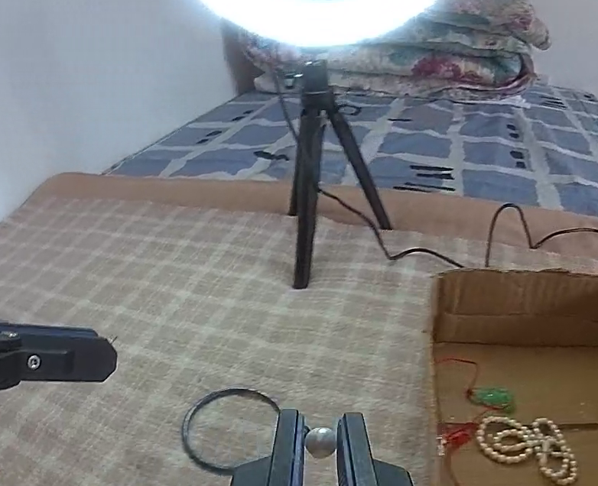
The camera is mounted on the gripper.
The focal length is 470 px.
(1) More than 1 m between the camera and the surface at column 120, row 102? (yes/no)
Solution: no
(2) Estimate depth: the surface at column 570, row 69. Measure in m. Digits only.
Solution: 1.29
(3) Does the surface at column 454, row 11 appear deeper in the image than the surface at column 264, row 250? (yes/no)
Solution: yes
